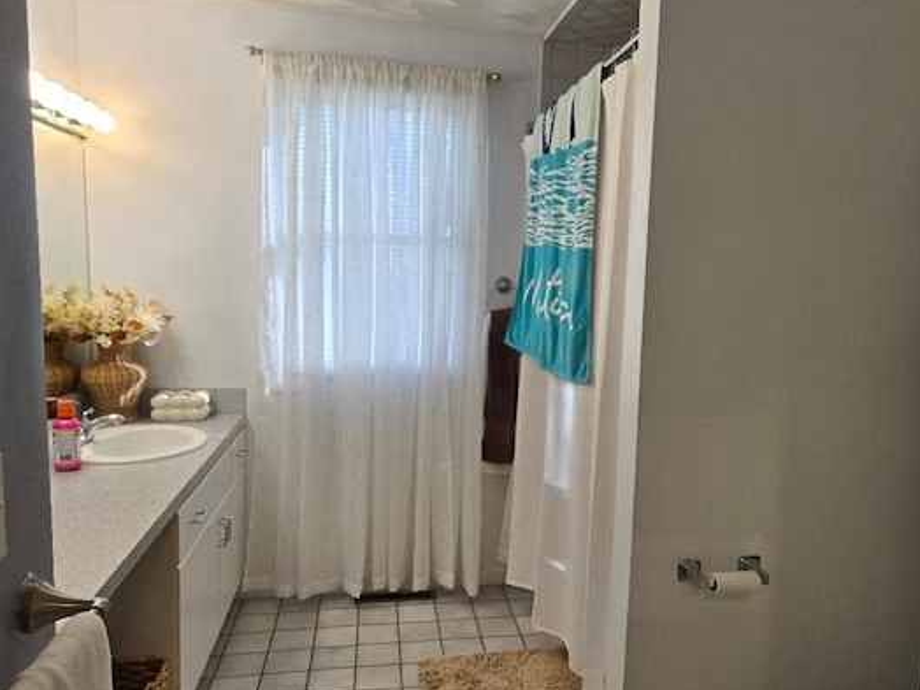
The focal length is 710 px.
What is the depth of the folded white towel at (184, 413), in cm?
277.5
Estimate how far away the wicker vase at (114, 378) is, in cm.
267.2
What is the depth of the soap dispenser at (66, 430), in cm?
211.3
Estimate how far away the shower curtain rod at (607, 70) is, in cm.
198.7
